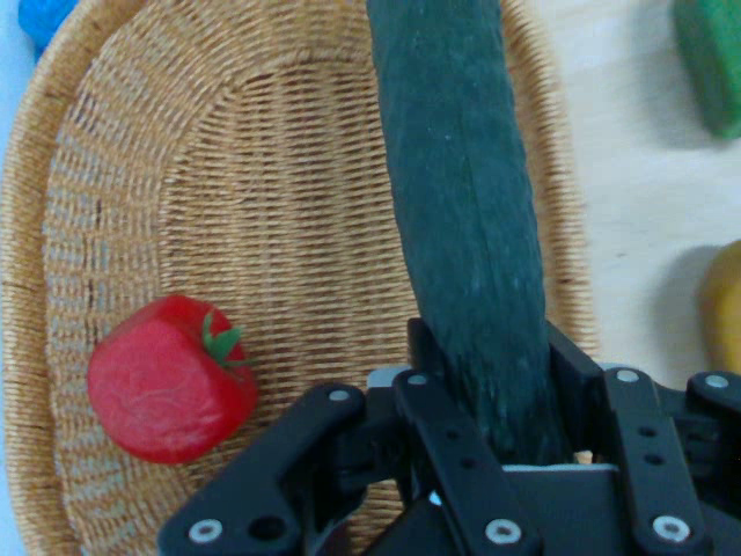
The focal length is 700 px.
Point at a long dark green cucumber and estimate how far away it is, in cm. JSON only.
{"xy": [463, 207], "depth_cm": 15.9}
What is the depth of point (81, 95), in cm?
36.6
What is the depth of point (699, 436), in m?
0.137
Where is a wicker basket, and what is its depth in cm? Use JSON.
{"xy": [71, 173], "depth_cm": 36.8}
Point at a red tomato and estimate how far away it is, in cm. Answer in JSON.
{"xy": [170, 380], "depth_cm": 30.6}
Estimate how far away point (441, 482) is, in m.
0.101
